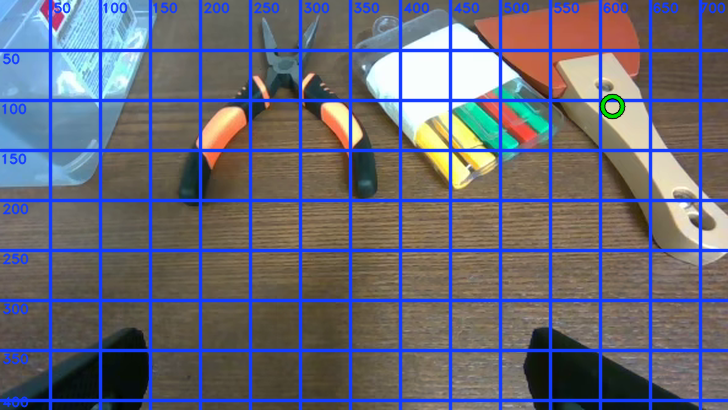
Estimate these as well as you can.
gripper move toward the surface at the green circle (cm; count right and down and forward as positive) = 15.7, -2.8, 15.4
